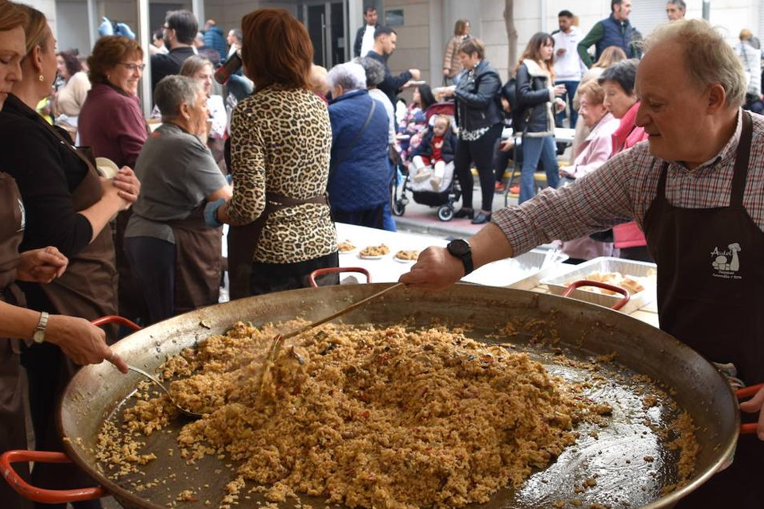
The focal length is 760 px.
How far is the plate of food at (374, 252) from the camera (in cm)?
404.7
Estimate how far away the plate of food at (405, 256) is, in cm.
394.3
